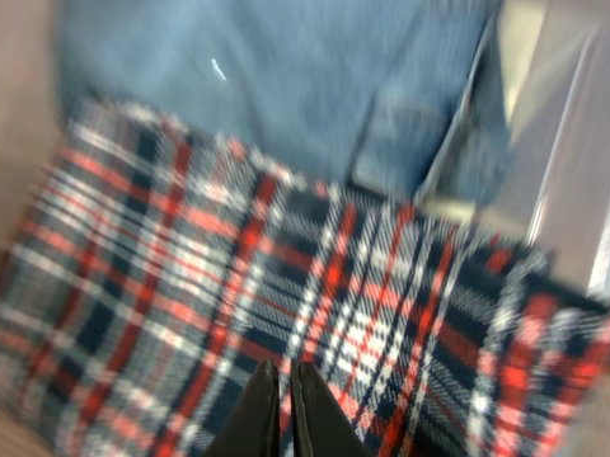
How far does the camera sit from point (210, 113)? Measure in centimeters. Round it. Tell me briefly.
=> It's 20 cm away.
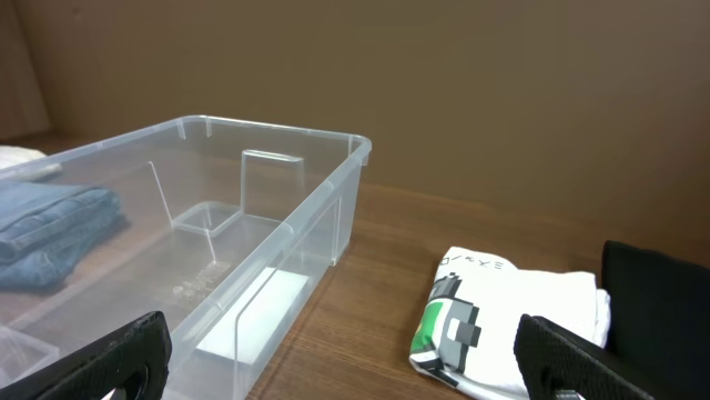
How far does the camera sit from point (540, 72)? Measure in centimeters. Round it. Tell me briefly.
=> It's 50 cm away.
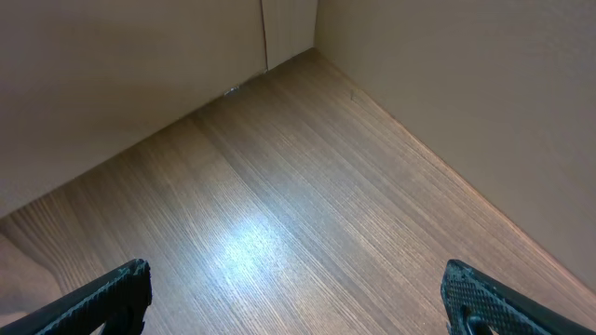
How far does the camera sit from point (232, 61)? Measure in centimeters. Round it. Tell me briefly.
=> It's 53 cm away.
